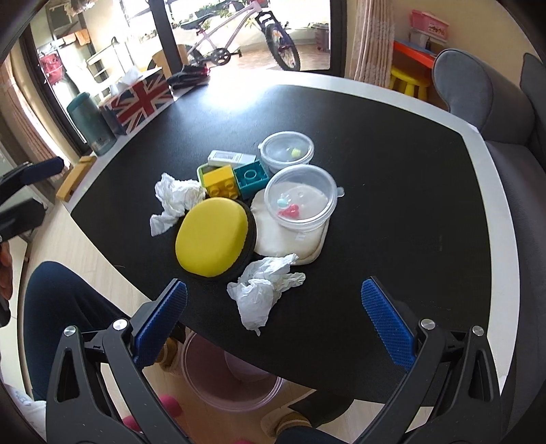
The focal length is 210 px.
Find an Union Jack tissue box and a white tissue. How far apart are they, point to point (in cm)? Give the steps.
Union Jack tissue box: at (126, 111), depth ~ 33.2 cm
White tissue: at (262, 282), depth ~ 13.9 cm
Offset across the image ~ 42.5 cm
Depth offset = 33.2 - 13.9 = 19.3 cm
Straight-line distance = sqrt(offset across the image**2 + depth offset**2) = sqrt(42.5**2 + 19.3**2) = 46.7 cm
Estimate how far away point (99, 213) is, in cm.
24.4
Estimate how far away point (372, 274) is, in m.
0.164
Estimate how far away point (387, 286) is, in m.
0.156
